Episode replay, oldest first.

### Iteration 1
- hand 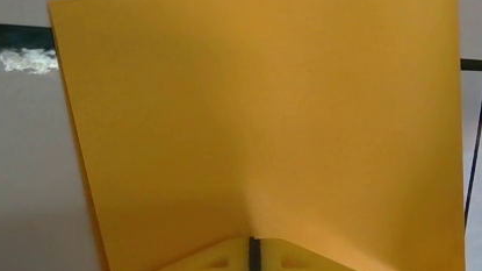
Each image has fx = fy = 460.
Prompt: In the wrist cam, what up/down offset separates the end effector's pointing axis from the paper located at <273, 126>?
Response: 0.025 meters up in the wrist view.

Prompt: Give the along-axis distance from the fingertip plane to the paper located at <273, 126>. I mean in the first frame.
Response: 0.012 meters more.


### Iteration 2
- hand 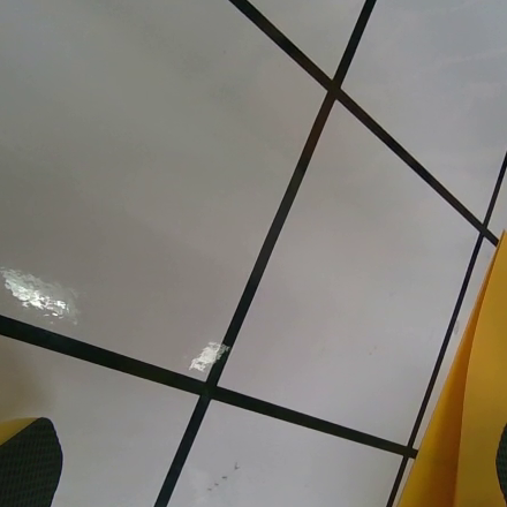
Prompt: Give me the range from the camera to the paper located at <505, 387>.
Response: I'd say 0.223 meters.


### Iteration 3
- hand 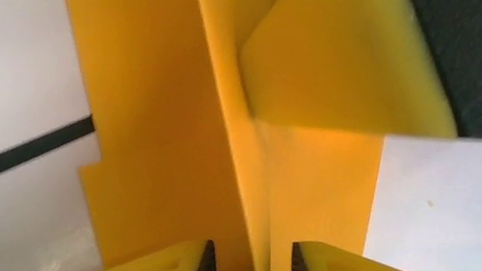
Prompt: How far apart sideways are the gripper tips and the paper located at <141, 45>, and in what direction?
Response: Something like 0.028 meters to the left.


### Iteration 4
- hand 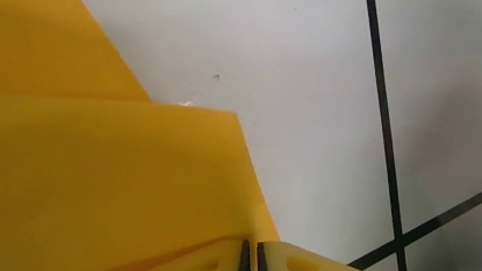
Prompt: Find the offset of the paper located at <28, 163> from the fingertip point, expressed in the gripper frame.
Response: Move 0.035 meters to the left, 0.032 meters up and 0.012 meters back.


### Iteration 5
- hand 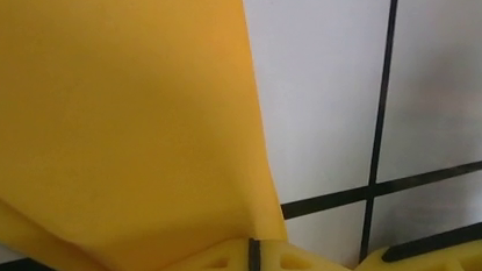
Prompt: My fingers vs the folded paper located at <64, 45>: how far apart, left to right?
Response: 0.025 meters to the left, more or less.

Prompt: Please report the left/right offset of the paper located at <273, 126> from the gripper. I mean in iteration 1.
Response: For the paper located at <273, 126>: 0.004 meters to the right.

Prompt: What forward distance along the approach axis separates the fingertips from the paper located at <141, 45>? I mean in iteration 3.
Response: 0.038 meters or so.

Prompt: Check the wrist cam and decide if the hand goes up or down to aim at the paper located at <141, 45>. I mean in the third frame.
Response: Head up to aim at the paper located at <141, 45>.

